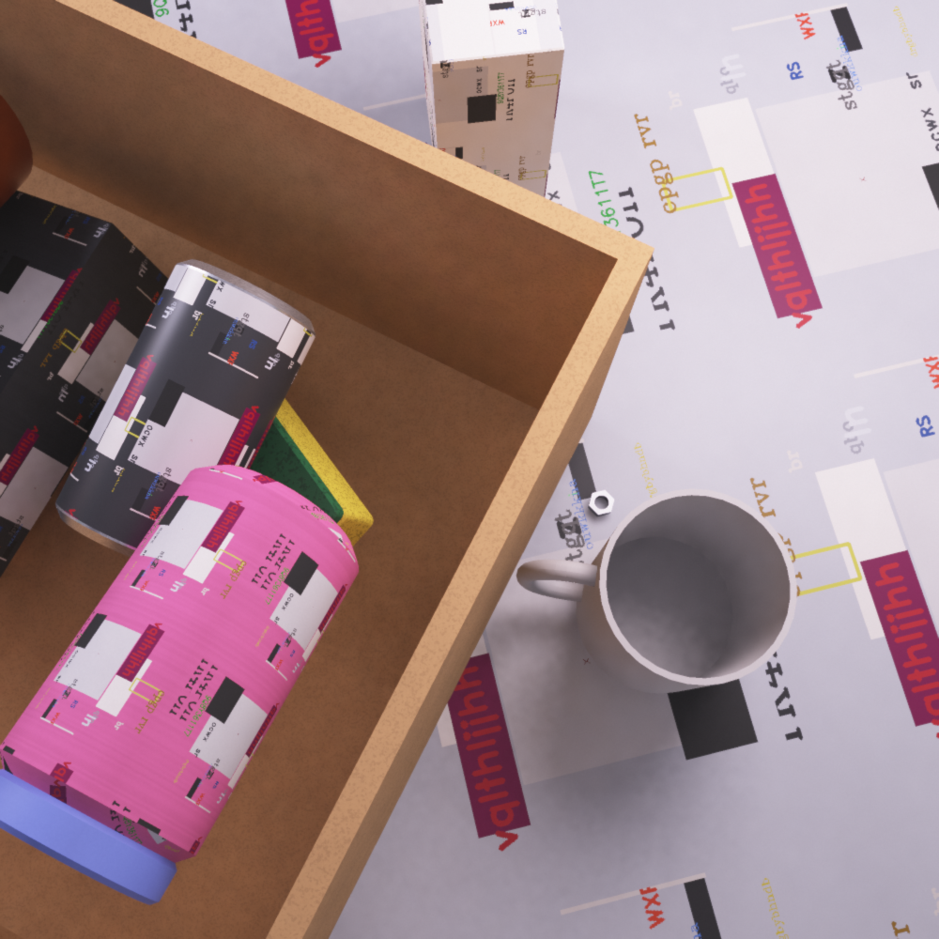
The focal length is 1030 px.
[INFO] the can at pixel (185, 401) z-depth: 41.4 centimetres.
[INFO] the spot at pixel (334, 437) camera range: 59.7 centimetres.
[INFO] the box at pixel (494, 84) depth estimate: 49.7 centimetres.
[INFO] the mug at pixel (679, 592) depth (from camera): 57.3 centimetres.
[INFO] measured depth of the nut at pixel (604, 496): 58.5 centimetres.
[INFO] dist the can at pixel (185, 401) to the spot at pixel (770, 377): 35.3 centimetres.
